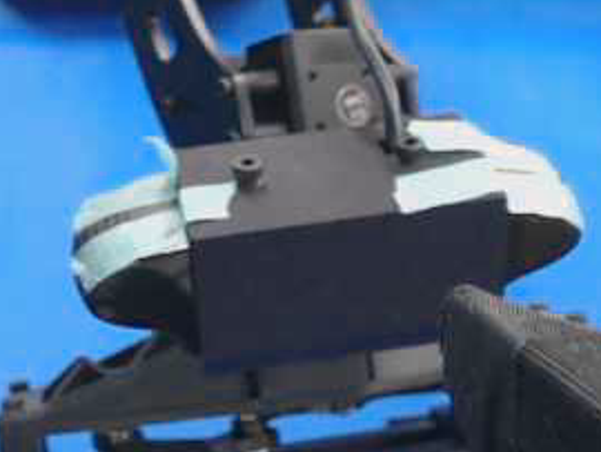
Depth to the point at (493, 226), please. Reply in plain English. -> About 25.1 centimeters.
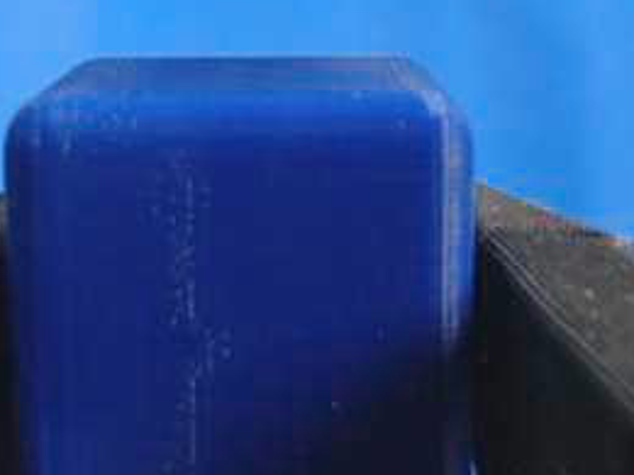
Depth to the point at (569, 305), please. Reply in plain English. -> About 11.9 centimeters.
